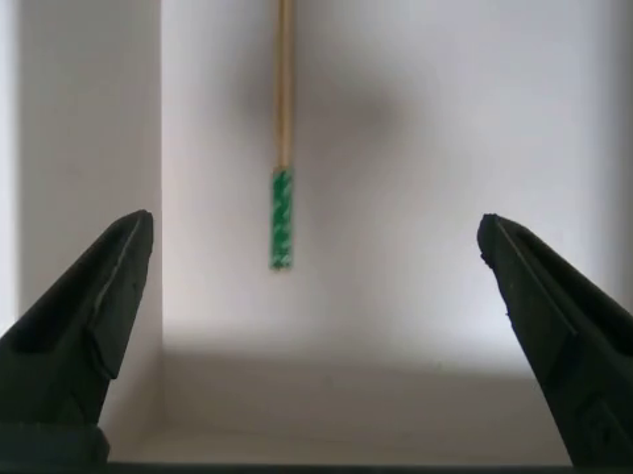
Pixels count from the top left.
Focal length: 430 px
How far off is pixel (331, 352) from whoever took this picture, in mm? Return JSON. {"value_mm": 319}
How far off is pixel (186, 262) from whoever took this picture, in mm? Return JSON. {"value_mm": 336}
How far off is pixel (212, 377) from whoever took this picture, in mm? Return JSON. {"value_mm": 336}
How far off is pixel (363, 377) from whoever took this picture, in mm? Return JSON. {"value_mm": 317}
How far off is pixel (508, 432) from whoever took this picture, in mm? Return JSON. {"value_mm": 303}
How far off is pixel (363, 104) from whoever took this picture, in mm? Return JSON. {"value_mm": 302}
